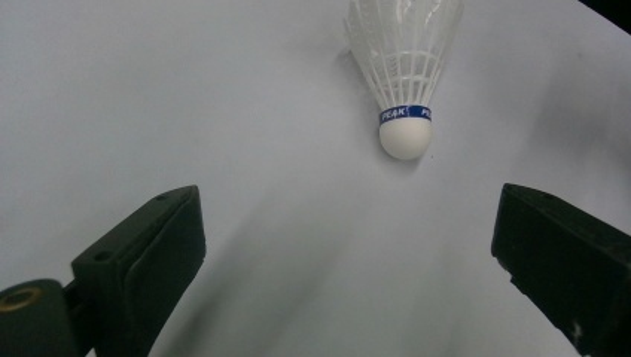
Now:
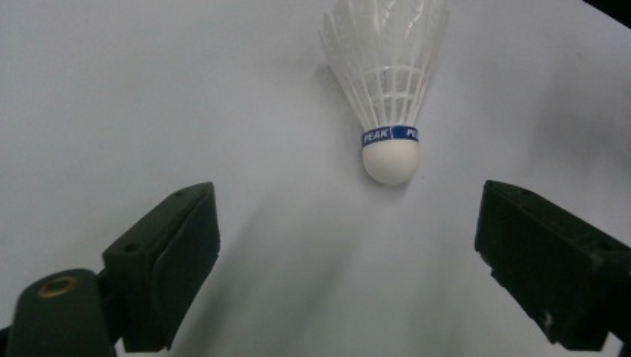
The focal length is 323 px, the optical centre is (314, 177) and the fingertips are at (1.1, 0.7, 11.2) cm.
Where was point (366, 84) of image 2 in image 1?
[387, 66]
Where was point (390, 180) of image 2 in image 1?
[404, 156]
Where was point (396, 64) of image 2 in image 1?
[415, 50]
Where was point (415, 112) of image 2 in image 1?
[429, 94]
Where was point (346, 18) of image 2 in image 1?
[371, 6]
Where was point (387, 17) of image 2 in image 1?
[409, 6]
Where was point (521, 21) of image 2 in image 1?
[527, 21]
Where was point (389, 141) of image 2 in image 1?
[405, 119]
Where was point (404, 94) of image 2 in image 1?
[420, 77]
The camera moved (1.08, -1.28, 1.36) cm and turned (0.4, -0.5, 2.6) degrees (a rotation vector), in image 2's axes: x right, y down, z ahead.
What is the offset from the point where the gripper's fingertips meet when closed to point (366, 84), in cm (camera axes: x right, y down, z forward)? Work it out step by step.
In image 1: (387, 66)
Lens distortion: small
Corrected for the turn = (387, 66) rotated by (-0.4, 0.5, -2.6) degrees = (385, 65)
Shift in x = 385 - 366 = 19 px
Pixels from centre = 385 - 314 = 71 px
Depth = (focal length * move right - pixels from centre * move ahead) / shift = (323 * 1.08 - 71 * 1.36) / 19 = (348.84 - 96.56) / 19 = 252.28 / 19 = 13.3 cm
Right of the camera = (x - centre x) * depth / focal length = (366 - 314) * 13.3 / 323 = 2.1 cm
Down from the camera = (y - centre y) * depth / focal length = (84 - 177) * 13.3 / 323 = -3.8 cm
From the fingertips = (right, down, depth) - fingertips = (2.1, -3.8, 13.3) - (1.1, 0.7, 11.2) = (1.0, -4.5, 2.1) cm
Would the fingertips close on that exact spot? no
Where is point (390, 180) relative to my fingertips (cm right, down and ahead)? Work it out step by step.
In image 1: (404, 156)
Lens distortion: small
Corrected for the turn = (404, 156) rotated by (-0.4, 0.5, -2.6) degrees = (406, 154)
Shift in y = 154 - 180 = -26 px
Pixels from centre = 154 - 177 = -23 px
Depth = (focal length * move down - pixels from centre * move ahead) / shift = (323 * (-1.28) - (-23) * 1.36) / (-26) = (-413.44 - (-31.28)) / (-26) = -382.16 / (-26) = 14.7 cm
Right of the camera = (x - centre x) * depth / focal length = (390 - 314) * 14.7 / 323 = 3.5 cm
Down from the camera = (y - centre y) * depth / focal length = (180 - 177) * 14.7 / 323 = 0.1 cm
From the fingertips = (right, down, depth) - fingertips = (3.5, 0.1, 14.7) - (1.1, 0.7, 11.2) = (2.4, -0.6, 3.5) cm
Would the fingertips close on that exact spot? no
